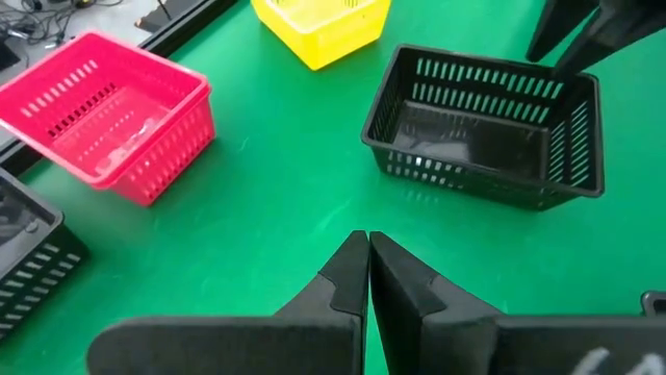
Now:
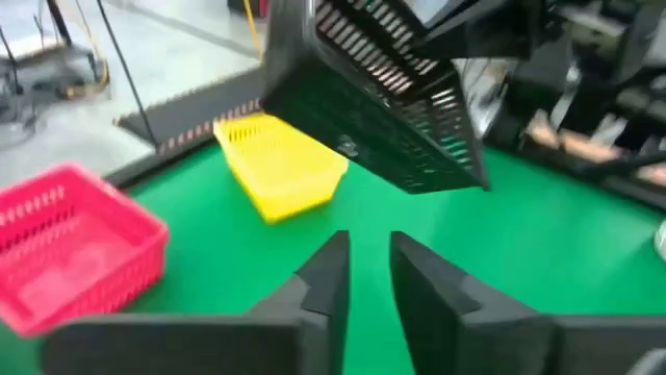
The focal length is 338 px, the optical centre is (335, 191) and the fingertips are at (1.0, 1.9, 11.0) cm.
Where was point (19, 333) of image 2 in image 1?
[91, 184]
